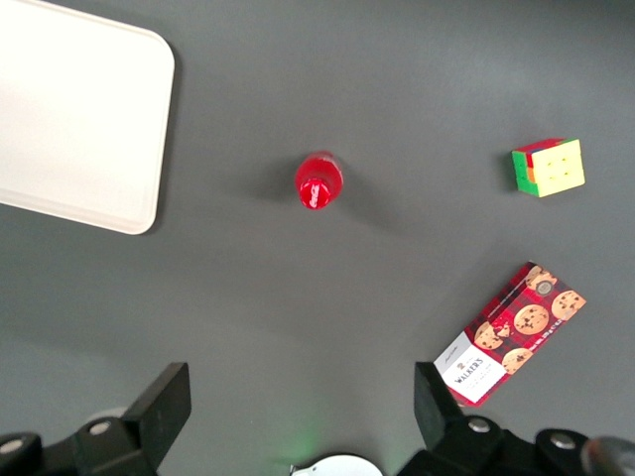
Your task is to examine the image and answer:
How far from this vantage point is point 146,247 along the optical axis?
556mm

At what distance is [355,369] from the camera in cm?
61.5

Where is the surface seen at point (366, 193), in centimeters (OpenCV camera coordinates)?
(6.2, -6.2, 53.2)

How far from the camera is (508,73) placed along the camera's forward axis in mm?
486

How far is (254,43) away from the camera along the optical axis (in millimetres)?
478

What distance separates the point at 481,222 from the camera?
543mm

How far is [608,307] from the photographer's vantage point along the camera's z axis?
58.1 cm

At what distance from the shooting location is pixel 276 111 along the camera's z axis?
501 mm

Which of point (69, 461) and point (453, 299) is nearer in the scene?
point (69, 461)

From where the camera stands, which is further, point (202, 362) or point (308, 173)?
point (202, 362)

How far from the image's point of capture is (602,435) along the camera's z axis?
2.132 feet

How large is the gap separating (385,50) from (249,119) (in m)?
0.20

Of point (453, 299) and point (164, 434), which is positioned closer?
point (164, 434)

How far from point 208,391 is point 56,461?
1.918 feet

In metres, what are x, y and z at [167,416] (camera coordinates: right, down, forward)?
(-0.049, 0.057, 0.121)

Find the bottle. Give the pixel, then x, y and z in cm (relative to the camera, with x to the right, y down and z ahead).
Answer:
(317, 180), at (-0.4, -5.3, 35.0)

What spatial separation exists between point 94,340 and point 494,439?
0.66 metres
